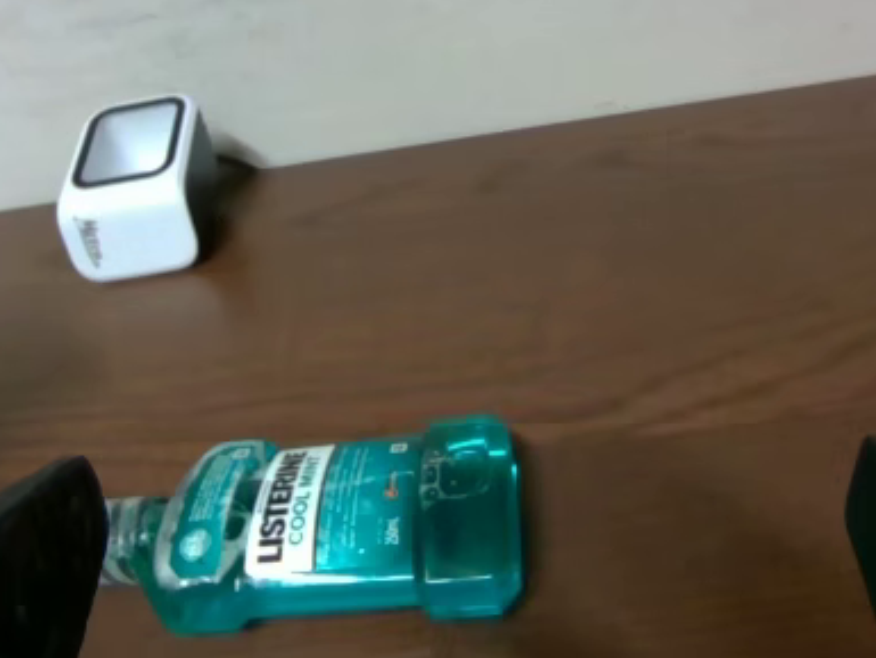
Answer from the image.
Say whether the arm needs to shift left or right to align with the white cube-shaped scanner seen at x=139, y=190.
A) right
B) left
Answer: B
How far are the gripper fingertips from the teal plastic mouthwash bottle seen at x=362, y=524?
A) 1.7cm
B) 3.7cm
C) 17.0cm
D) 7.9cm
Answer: C
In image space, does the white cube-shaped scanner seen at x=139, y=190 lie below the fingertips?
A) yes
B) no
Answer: B
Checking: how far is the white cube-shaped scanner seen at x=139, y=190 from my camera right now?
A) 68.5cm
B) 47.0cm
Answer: B
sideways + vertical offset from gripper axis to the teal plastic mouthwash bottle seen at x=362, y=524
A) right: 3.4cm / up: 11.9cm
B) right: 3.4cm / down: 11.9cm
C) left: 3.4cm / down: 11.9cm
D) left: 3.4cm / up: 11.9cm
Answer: C
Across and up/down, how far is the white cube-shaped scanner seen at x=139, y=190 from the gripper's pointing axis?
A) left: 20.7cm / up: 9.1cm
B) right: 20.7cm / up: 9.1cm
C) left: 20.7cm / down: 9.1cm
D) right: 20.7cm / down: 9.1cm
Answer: C
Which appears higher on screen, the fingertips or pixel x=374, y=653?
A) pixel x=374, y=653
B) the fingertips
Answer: B
